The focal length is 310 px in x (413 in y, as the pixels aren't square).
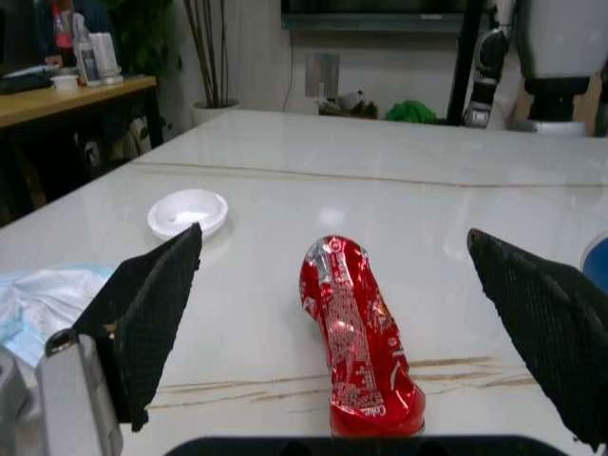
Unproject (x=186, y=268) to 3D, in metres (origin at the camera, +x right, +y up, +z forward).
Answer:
(-0.038, -0.010, 0.102)

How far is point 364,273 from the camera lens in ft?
0.733

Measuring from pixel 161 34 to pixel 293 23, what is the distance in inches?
44.01

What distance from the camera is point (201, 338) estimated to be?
0.248m

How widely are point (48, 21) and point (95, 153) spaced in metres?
0.581

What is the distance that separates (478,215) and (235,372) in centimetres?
34.4

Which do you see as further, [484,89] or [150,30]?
[150,30]

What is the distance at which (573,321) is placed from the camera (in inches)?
2.96

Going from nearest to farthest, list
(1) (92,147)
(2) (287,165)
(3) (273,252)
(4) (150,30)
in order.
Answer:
(3) (273,252), (2) (287,165), (1) (92,147), (4) (150,30)

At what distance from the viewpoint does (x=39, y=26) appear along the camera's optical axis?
1693 mm

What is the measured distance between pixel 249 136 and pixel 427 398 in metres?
0.556

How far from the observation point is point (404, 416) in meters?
0.154

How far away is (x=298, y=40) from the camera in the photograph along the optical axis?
2294mm

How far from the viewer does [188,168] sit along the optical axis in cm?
52.3

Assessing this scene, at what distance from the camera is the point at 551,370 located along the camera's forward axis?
0.082m

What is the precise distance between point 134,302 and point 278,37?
8.233ft

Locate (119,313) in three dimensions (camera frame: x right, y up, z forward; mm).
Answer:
(-45, -15, 74)

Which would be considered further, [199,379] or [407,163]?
[407,163]

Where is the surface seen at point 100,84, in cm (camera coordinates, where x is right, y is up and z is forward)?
(-91.1, 48.5, 136.9)

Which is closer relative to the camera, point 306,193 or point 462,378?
point 462,378

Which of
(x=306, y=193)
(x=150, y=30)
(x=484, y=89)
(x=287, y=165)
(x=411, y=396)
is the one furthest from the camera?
(x=150, y=30)

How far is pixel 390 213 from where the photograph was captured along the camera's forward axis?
0.408m

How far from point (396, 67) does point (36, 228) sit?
2225 mm
